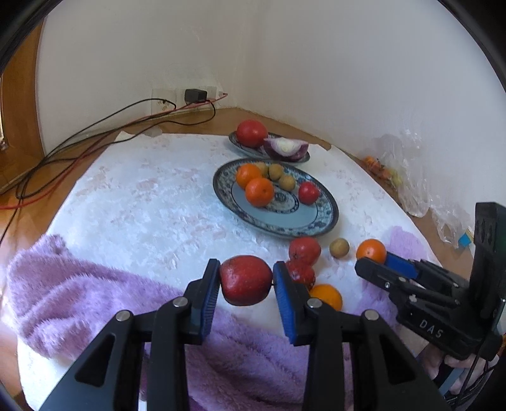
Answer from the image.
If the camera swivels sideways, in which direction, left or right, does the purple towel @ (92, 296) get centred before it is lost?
left
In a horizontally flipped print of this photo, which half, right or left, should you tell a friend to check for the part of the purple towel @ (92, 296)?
right
